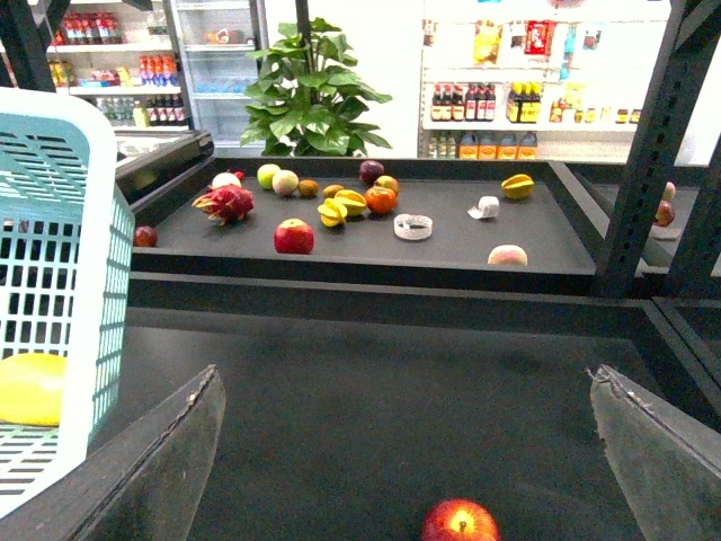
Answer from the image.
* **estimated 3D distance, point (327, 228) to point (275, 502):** 75.2cm
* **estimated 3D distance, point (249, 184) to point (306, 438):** 106.0cm
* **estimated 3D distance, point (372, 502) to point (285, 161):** 125.3cm
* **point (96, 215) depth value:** 29.8cm
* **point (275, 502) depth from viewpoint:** 53.9cm
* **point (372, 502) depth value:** 53.4cm
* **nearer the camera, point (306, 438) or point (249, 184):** point (306, 438)
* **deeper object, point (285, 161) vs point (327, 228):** point (285, 161)
